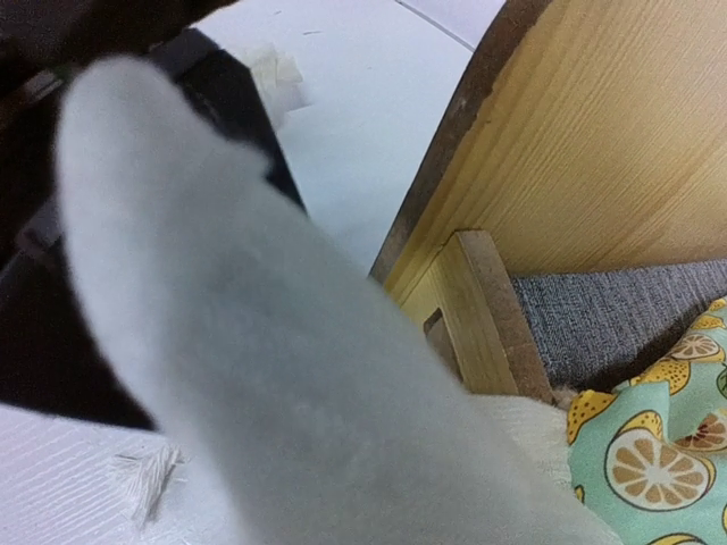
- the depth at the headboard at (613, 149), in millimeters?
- 78 millimeters.
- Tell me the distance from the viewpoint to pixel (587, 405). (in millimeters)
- 63 millimeters.
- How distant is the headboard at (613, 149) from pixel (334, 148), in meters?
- 0.193 meters.
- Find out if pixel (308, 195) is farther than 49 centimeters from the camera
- No.
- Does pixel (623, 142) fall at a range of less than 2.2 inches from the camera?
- No.
